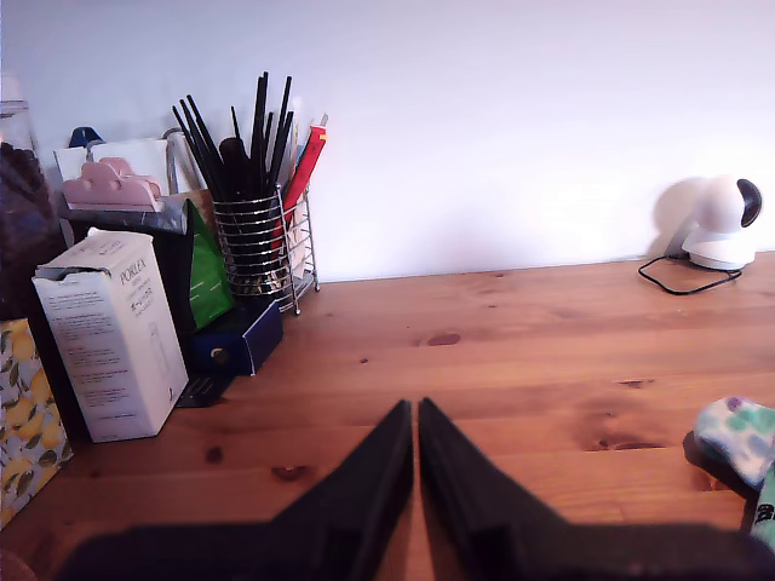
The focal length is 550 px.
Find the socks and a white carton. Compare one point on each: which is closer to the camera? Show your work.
Socks: at (736, 439), depth ≈ 36.3 cm
White carton: at (116, 334), depth ≈ 44.1 cm
Comparison: 36.3 < 44.1
Closer: socks
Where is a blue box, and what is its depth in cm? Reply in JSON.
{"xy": [236, 339], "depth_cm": 56.0}
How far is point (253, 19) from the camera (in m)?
0.694
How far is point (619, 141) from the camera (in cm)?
73.9
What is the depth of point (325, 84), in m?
0.721
